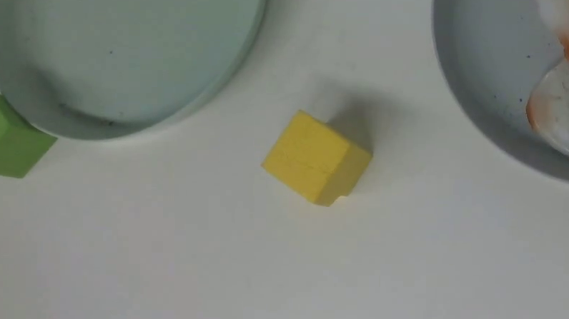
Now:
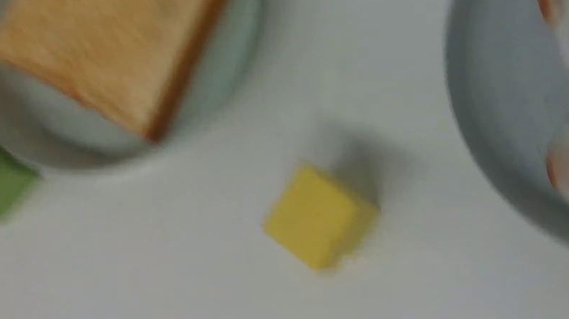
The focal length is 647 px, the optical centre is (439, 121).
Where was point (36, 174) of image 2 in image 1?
[54, 139]
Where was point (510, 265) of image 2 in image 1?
[495, 206]
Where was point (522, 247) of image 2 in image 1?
[505, 189]
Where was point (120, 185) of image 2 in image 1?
[133, 145]
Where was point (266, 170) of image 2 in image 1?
[269, 127]
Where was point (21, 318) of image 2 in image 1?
[34, 271]
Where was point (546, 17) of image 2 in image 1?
out of view
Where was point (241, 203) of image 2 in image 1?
[246, 157]
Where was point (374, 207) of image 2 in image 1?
[368, 152]
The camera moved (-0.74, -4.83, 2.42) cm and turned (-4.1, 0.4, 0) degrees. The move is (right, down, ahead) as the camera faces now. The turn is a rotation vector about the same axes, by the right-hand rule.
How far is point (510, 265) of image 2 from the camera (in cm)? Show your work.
Same point in image 1: (495, 206)
Lens distortion: small
Corrected for the turn = (495, 206) rotated by (4.1, -0.4, 0) degrees = (490, 159)
Parallax in y = 159 - 265 = -106 px
Pixels from centre = 159 - 121 = 38 px
Depth = (focal length × move down - pixels from centre × move ahead) / parallax = (647 × (-4.83) - 38 × 2.42) / (-106) = (-3125.01 - 91.96) / (-106) = -3216.97 / (-106) = 30.3 cm
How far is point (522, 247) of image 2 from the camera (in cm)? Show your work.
Same point in image 1: (505, 189)
Lens distortion: small
Corrected for the turn = (505, 189) rotated by (4.1, -0.4, 0) degrees = (500, 142)
Parallax in y = 142 - 247 = -105 px
Pixels from centre = 142 - 121 = 21 px
Depth = (focal length × move down - pixels from centre × move ahead) / parallax = (647 × (-4.83) - 21 × 2.42) / (-105) = (-3125.01 - 50.82) / (-105) = -3175.83 / (-105) = 30.2 cm
